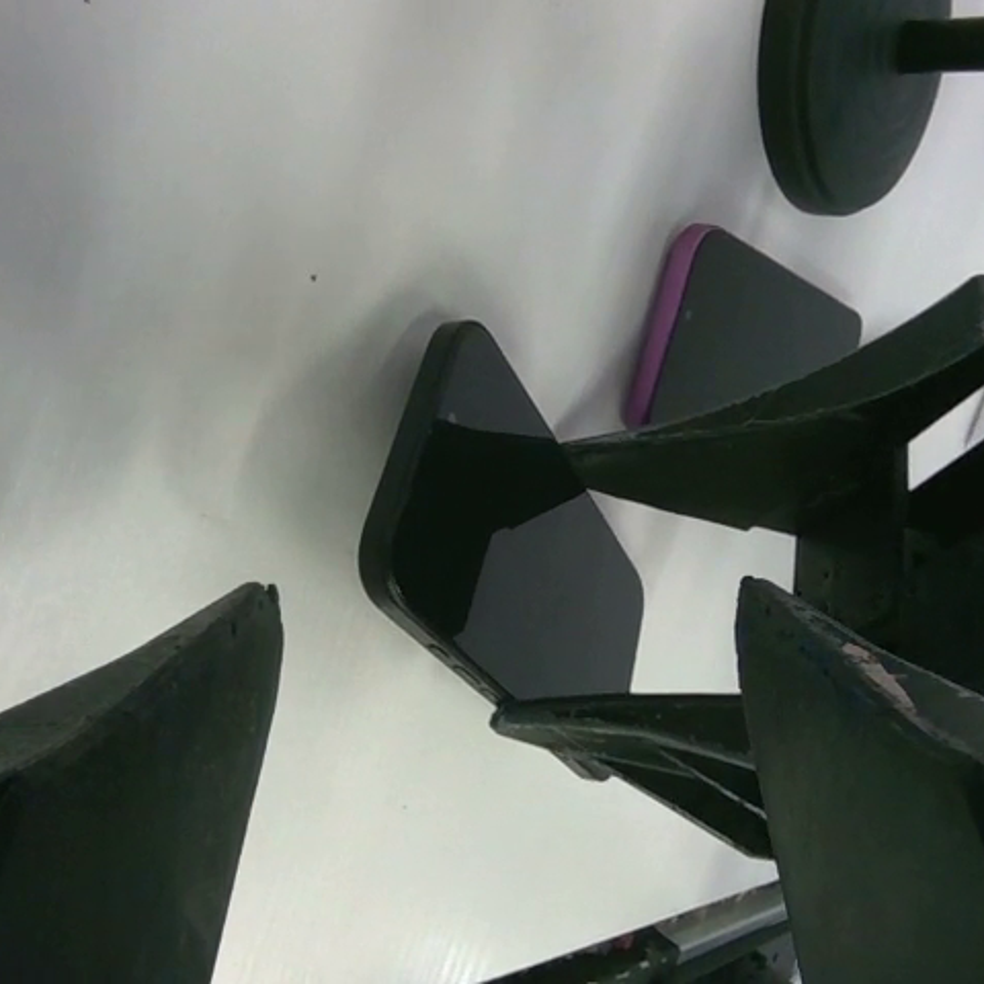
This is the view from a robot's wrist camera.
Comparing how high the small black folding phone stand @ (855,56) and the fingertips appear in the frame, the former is higher.
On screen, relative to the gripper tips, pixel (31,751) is lower.
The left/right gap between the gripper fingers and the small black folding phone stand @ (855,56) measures 11.4 centimeters to the right.
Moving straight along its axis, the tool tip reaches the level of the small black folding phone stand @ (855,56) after 21.1 centimeters.
